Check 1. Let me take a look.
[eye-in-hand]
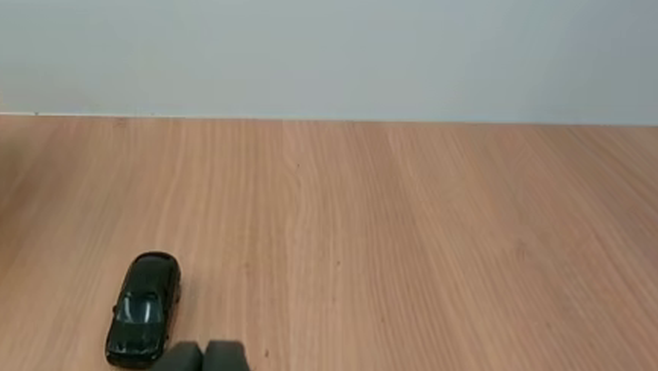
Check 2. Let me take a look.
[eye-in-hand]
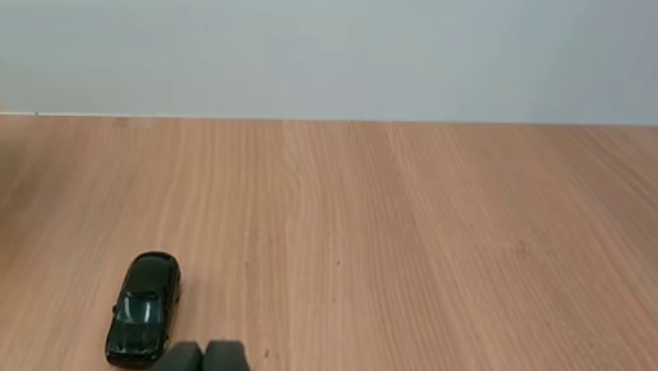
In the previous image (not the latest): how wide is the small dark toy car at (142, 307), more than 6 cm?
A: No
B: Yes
A
